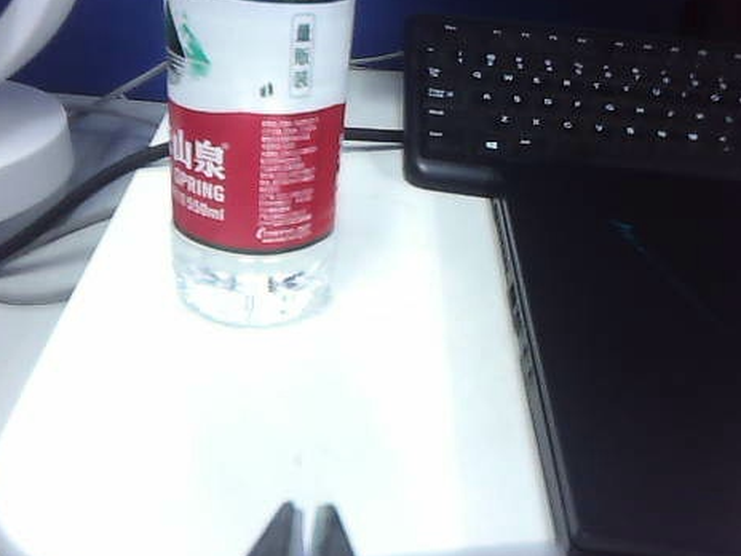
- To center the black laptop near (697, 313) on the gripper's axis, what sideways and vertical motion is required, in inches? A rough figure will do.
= right: 5, down: 4
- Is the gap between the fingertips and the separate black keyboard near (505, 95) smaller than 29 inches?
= yes
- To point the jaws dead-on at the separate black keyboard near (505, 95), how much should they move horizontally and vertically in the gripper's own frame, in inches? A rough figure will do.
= right: 3, down: 3
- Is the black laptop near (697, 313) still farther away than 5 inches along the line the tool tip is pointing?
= yes
